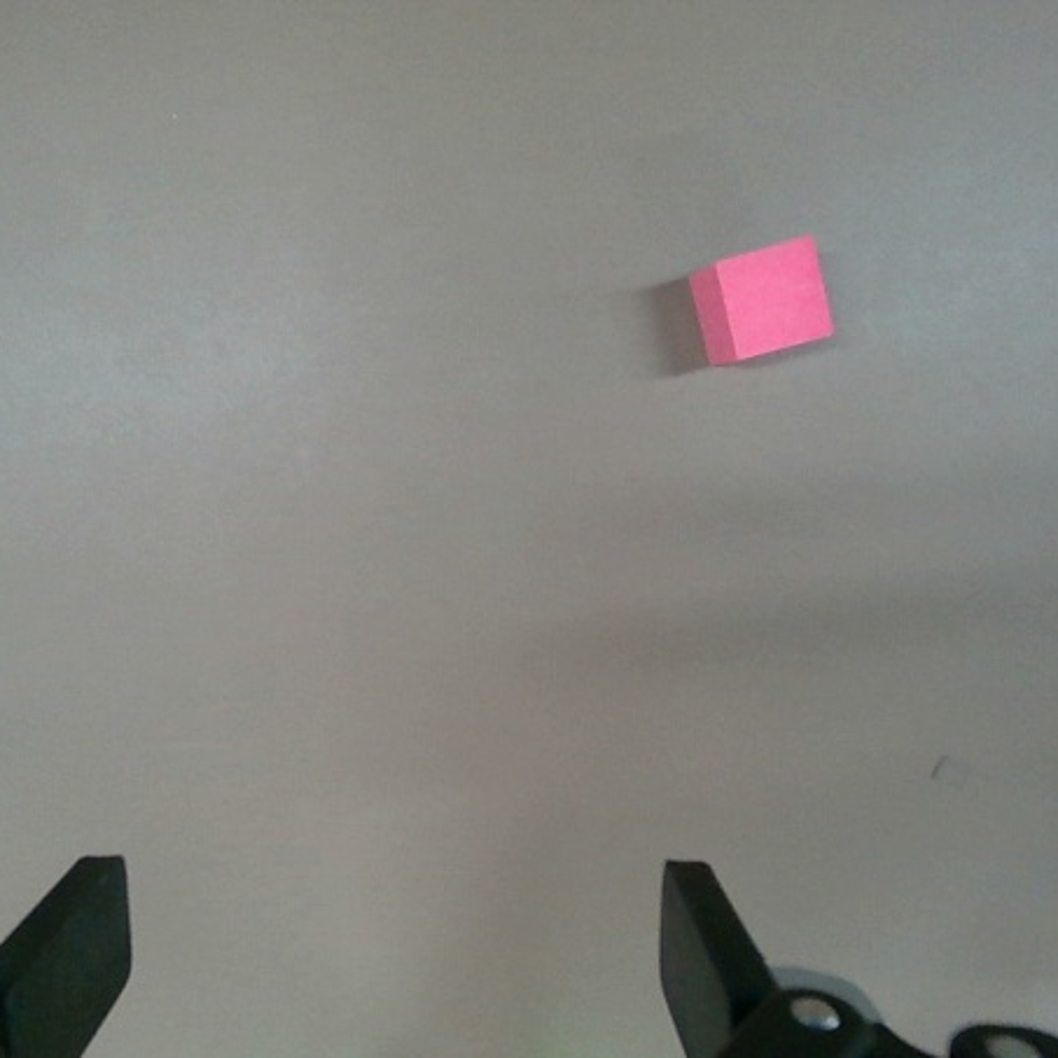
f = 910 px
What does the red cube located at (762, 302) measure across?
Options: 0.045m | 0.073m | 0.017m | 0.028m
0.073m
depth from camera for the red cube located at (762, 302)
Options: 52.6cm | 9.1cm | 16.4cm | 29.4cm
52.6cm
